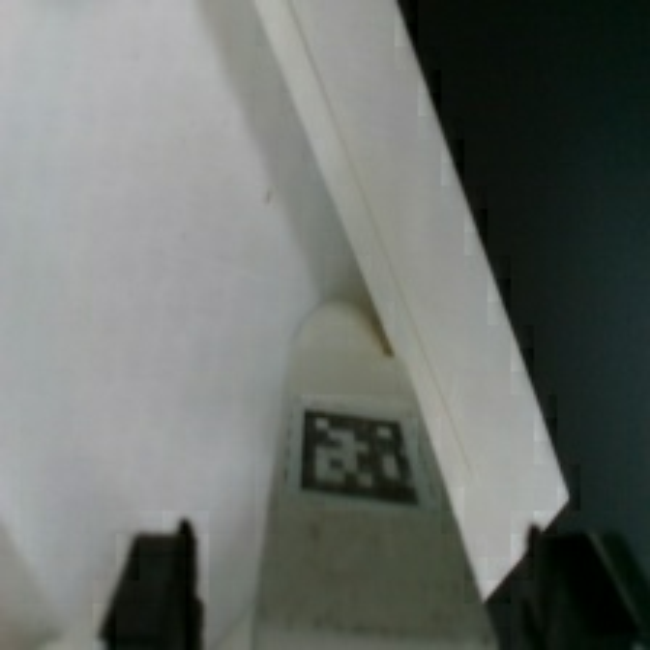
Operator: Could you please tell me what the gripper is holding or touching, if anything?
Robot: The gripper doesn't appear to be holding anything, as its dark fingers are spread apart on either side of the pale bar.
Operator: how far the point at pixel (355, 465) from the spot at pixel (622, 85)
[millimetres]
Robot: That's roughly 115 mm.
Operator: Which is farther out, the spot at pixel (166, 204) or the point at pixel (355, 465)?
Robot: The spot at pixel (166, 204), I'd say.
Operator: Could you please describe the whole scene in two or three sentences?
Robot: A pale, grey-white bar with a rounded far end and a black-and-white coded marker lies on a white surface. A long white strip or edge runs diagonally beside it, with a very dark area to the right. Two blurry dark gripper fingers show at the bottom left and bottom right.
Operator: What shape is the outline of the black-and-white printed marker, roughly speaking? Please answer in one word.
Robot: Square
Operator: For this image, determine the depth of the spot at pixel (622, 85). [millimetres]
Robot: Its depth is about 138 mm.
